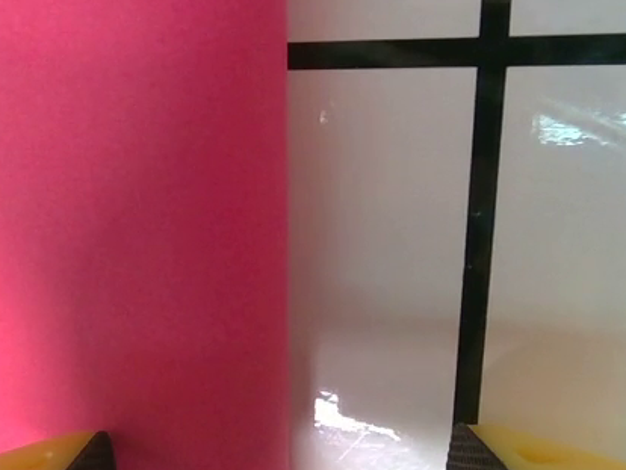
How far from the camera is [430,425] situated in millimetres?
100

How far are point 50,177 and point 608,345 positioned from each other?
0.296ft

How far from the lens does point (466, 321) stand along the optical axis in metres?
0.09

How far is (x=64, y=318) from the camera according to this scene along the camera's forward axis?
10.0 cm

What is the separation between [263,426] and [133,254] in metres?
0.04

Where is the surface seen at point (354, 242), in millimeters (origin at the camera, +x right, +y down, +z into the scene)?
(6, 1, 94)

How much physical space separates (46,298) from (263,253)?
0.131ft

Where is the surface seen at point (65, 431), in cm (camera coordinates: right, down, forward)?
(-4.5, 3.6, 10.6)

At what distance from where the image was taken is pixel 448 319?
0.311 ft

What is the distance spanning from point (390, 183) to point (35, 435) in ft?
0.26

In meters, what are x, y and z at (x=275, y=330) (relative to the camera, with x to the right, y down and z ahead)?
(-0.006, 0.015, 0.096)

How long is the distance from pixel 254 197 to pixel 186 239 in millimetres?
13

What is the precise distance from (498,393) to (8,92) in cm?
9.2

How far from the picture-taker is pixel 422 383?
98 millimetres

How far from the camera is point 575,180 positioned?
0.284 ft

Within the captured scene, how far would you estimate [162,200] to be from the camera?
9.0cm

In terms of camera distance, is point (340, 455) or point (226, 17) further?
point (340, 455)

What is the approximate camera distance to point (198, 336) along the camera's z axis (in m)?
0.10

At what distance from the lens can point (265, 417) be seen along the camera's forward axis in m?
0.10
